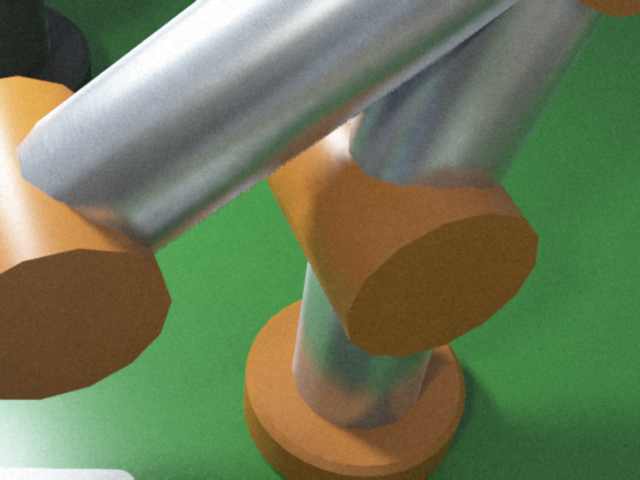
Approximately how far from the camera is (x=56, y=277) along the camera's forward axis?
42.7 cm

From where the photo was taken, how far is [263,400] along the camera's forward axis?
0.61 metres

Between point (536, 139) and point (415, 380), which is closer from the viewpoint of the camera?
point (415, 380)

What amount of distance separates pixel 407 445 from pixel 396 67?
0.837 feet

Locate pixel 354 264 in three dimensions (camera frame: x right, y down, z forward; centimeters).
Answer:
(1.5, 1.0, 46.8)

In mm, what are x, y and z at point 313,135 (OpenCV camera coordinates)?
(-3, -41, 432)

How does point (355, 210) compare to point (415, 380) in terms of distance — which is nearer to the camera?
point (355, 210)

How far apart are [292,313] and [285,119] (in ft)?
0.81

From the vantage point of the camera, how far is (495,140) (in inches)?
17.86

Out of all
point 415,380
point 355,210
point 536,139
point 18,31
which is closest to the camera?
point 355,210

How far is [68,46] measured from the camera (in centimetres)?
78.7

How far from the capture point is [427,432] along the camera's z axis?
1.985 feet

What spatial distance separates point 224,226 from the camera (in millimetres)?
736

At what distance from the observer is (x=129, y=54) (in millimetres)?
446

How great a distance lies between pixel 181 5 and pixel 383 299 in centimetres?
48.2

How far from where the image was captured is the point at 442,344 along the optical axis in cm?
53.0

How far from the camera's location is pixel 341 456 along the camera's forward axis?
1.934ft

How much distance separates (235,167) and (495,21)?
0.372ft

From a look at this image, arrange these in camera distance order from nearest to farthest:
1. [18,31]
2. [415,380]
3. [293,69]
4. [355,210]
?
1. [293,69]
2. [355,210]
3. [415,380]
4. [18,31]

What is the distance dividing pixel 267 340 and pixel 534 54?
0.27 metres

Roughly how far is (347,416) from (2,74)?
0.34 metres

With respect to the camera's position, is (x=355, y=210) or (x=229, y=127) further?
(x=355, y=210)

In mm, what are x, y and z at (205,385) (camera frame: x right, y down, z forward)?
(-67, 86, 652)
